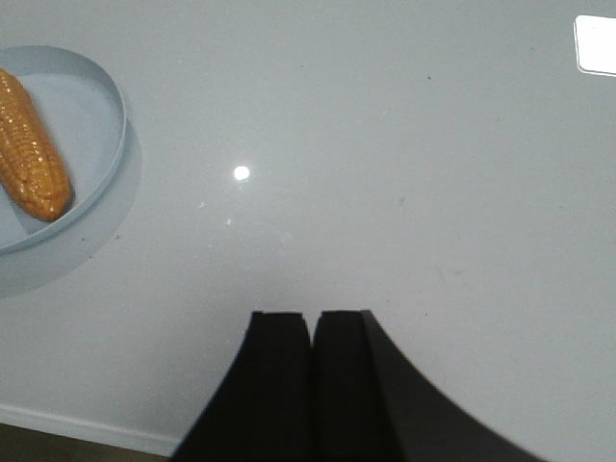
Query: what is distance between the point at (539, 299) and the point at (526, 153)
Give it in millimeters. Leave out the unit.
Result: 112
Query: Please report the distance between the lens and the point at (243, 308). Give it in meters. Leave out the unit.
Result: 0.31
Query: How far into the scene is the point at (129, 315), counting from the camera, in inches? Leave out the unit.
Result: 12
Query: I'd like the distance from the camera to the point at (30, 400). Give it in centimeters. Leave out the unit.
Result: 28
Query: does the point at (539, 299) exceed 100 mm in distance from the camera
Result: Yes.
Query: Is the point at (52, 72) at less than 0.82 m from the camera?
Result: Yes.
